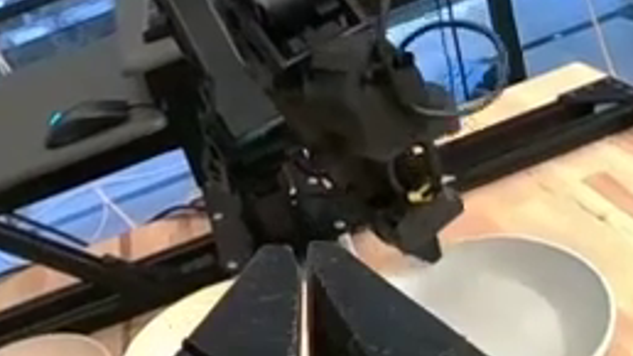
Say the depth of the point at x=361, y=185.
About 0.566m.
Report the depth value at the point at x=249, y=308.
About 0.084m.
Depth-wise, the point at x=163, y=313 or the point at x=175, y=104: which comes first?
The point at x=163, y=313.
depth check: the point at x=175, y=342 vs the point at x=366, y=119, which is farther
The point at x=175, y=342.
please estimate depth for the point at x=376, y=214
About 0.572m.
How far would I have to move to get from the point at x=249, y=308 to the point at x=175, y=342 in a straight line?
About 0.626m.
